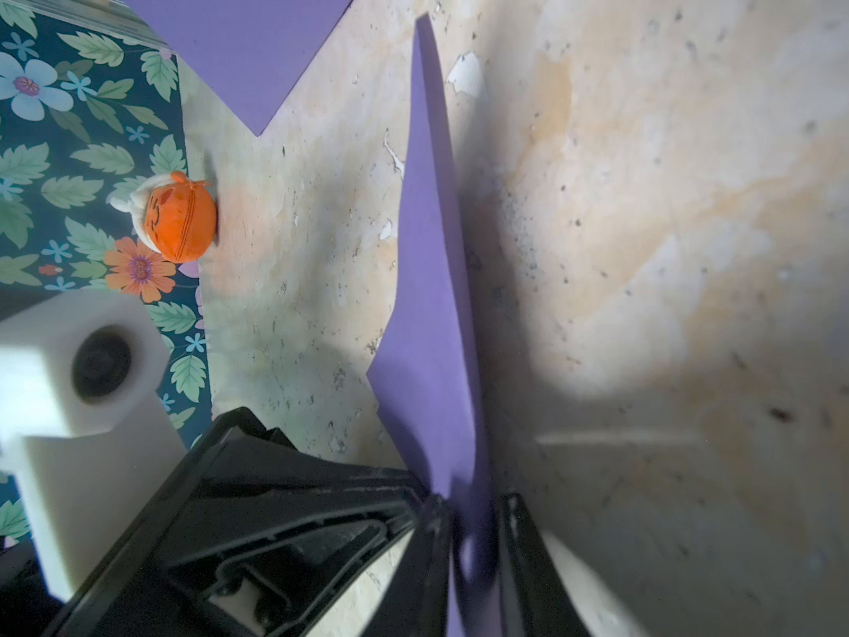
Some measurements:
gripper aperture needed for the orange plush toy (centimeters)?
Approximately 9.8cm
Which object, the orange plush toy or the paper at 414,410, has more distance to the camera?
The orange plush toy
